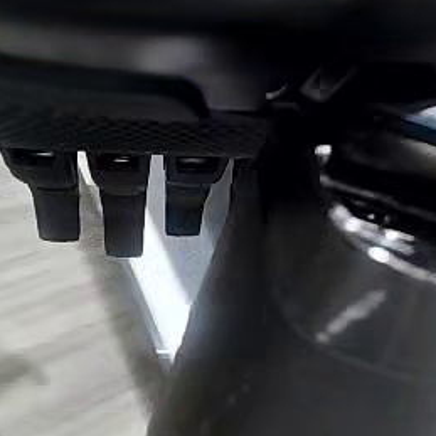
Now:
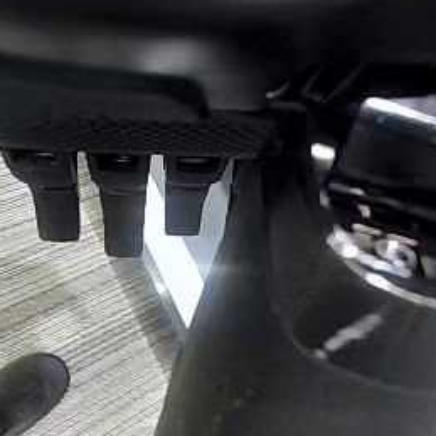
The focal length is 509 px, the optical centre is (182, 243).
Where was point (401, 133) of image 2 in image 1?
on the gripper
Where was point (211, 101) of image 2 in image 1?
on the gripper
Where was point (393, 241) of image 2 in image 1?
on the gripper
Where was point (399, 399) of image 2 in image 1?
on the gripper
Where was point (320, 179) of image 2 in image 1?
on the gripper
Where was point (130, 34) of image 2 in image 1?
on the gripper
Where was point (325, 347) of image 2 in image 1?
on the gripper
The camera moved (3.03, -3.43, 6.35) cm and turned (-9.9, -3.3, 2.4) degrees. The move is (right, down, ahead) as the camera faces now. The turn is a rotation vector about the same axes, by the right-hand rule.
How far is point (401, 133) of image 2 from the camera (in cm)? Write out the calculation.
Match in image 1: it moves with the camera, so can't triangulate
Estimated depth ≈ 6.5 cm
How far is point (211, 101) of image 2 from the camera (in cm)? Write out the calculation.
Match in image 1: it moves with the camera, so can't triangulate
Estimated depth ≈ 6.8 cm
